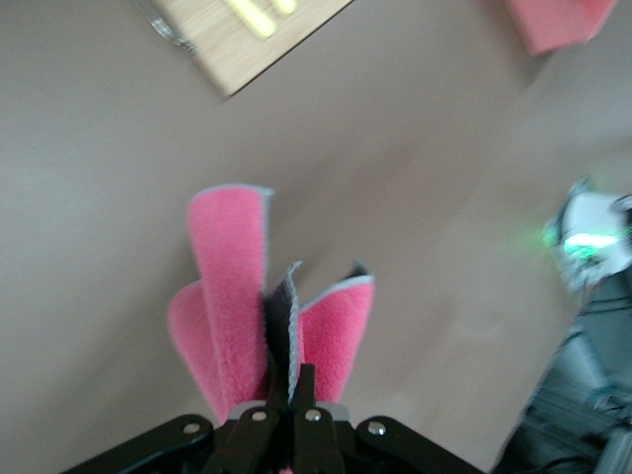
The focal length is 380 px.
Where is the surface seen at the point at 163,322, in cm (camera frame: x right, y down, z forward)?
(-18.8, 9.8, 46.0)

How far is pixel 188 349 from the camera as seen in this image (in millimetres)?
214

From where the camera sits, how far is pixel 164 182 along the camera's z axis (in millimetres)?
451

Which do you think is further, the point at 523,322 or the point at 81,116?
the point at 523,322

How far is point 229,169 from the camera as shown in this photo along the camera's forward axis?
486 millimetres

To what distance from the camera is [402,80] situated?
60.3cm

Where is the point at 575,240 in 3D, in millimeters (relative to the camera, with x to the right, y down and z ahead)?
(572, -2, 848)

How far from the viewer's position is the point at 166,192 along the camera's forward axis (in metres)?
0.452

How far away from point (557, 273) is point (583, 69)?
456 millimetres

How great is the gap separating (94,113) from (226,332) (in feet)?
1.160

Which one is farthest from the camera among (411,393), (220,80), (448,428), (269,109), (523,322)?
(523,322)

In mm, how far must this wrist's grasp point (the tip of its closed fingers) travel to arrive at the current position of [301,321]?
35

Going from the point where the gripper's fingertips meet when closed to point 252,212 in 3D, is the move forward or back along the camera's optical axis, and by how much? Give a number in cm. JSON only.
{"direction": "forward", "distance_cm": 9.9}

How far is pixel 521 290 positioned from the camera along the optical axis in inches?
31.07

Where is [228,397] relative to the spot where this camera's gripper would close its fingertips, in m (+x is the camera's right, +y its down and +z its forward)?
(-0.029, 0.005, 0.000)

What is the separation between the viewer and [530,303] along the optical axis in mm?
807

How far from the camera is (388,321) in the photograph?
2.050 ft

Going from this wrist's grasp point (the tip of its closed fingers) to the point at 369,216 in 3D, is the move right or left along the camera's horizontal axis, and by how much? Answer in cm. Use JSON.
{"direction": "right", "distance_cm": 8.9}

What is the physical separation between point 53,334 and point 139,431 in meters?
0.153

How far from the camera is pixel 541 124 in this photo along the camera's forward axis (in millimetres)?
784

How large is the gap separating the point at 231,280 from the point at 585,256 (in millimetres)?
948

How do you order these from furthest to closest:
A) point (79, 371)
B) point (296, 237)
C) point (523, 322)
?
point (523, 322) → point (296, 237) → point (79, 371)

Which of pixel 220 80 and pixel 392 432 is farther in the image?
pixel 220 80

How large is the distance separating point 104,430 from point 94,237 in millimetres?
222

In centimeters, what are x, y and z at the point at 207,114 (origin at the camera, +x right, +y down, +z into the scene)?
(-13.7, -15.6, 46.8)

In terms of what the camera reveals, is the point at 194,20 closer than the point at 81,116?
No

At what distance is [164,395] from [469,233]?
1.838 ft
